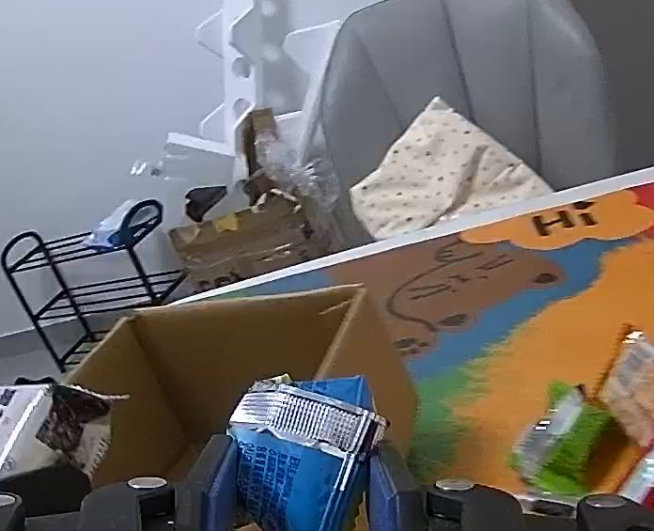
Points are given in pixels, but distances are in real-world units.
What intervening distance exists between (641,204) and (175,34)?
5.844 feet

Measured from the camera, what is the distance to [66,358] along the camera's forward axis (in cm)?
249.4

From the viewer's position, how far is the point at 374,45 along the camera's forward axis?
116.7 centimetres

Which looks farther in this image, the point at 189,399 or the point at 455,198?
the point at 455,198

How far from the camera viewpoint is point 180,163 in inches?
73.99

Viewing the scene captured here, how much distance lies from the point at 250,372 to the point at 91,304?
90.43 inches

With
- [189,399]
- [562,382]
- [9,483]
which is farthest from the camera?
[189,399]

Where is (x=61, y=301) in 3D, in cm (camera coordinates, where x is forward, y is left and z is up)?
(253.8, 100.8, -13.2)

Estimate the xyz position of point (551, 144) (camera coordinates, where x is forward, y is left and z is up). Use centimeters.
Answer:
(108.3, -36.2, 19.6)

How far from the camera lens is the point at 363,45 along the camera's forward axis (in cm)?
117.0

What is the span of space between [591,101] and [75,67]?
170.9 centimetres

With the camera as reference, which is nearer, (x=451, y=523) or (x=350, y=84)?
(x=451, y=523)

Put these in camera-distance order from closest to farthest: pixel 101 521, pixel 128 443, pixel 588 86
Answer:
pixel 101 521, pixel 128 443, pixel 588 86

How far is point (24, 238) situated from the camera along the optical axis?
240.2cm

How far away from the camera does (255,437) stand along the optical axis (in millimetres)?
135

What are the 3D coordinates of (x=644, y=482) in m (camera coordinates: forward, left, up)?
(0.252, -0.128, -0.086)

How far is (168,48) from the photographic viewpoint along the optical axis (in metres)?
2.054

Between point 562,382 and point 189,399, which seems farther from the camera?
point 189,399

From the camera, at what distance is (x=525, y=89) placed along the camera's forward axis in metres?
1.096

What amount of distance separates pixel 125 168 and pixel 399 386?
207.6 cm

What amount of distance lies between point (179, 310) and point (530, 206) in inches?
13.98

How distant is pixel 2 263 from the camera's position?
91.83 inches

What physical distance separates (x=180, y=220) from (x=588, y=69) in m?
1.320
